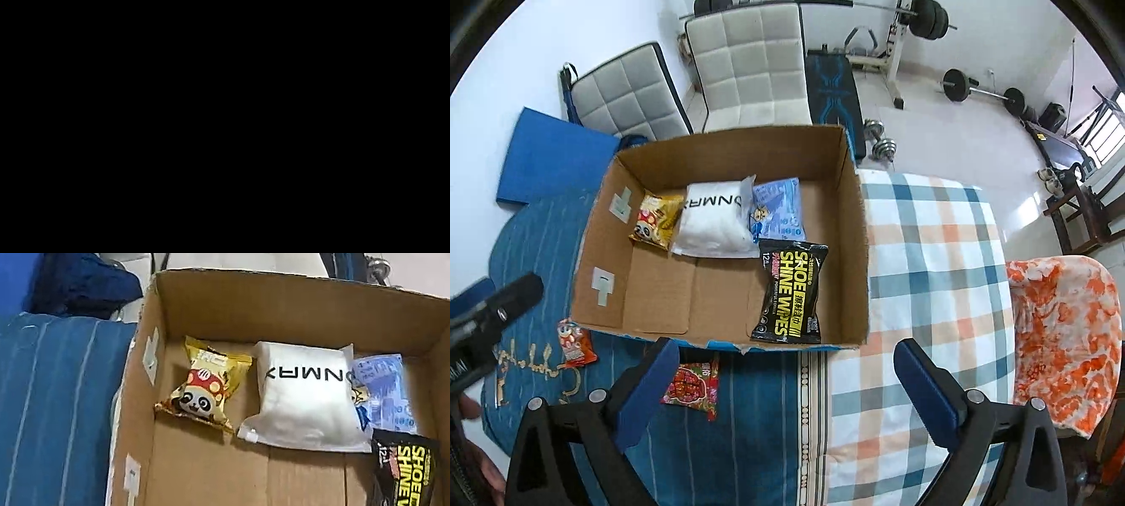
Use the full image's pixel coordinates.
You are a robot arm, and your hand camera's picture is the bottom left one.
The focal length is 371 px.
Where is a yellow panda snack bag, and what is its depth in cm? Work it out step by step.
Position in the image: (204, 393)
Edges: (197, 420), (219, 352)
Size in pixels = √((219 - 197)² + (420 - 352)²) = 71 px
Physical size ≈ 6.8 cm
Depth = focal length · physical size / size in pixels = 371 · 6.8 / 71 = 35.5 cm
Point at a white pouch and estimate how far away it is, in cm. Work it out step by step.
Position in the image: (307, 396)
Edges: (303, 449), (308, 347)
Size in pixels = √((308 - 303)² + (449 - 347)²) = 102 px
Physical size ≈ 10.1 cm
Depth = focal length · physical size / size in pixels = 371 · 10.1 / 102 = 36.7 cm
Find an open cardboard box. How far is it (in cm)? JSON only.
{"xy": [123, 453], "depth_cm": 27.8}
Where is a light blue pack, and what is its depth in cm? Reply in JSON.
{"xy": [385, 396], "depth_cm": 35.2}
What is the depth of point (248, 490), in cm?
35.3
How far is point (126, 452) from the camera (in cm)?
28.6
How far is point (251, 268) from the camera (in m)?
0.884
